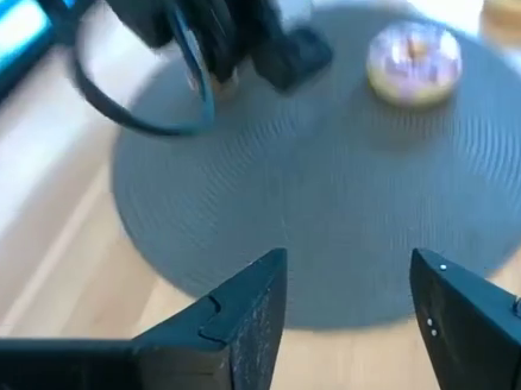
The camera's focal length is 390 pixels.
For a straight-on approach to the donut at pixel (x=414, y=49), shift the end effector 76 millimetres to the right and 67 millimetres up.
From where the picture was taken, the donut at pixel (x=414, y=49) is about 341 millimetres away.
